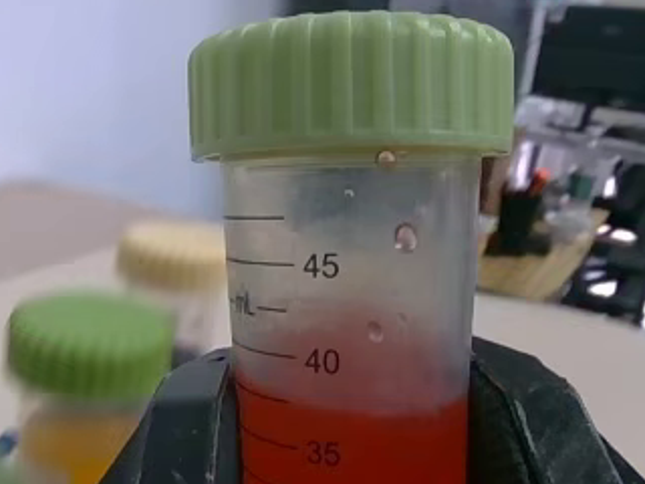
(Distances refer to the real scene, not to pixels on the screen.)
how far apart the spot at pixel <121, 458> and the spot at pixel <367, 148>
about 3.6 centimetres
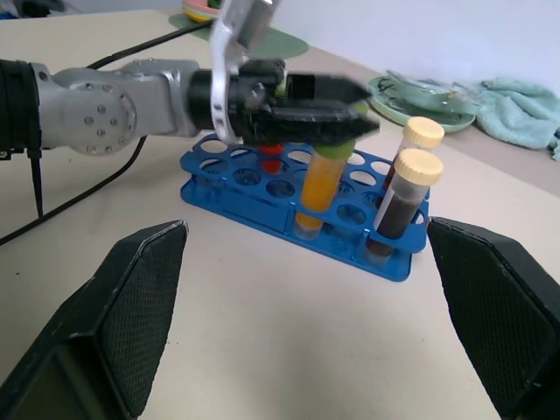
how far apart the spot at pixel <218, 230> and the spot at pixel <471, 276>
about 27.1 centimetres
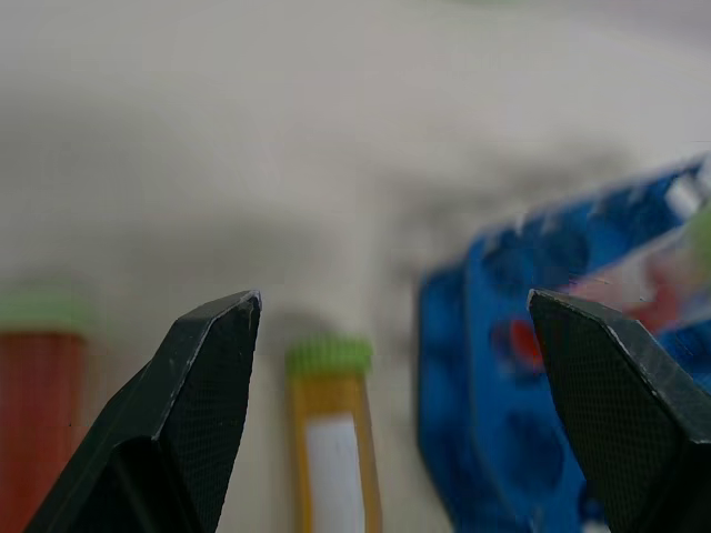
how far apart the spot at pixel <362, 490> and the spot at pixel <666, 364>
about 11.4 centimetres
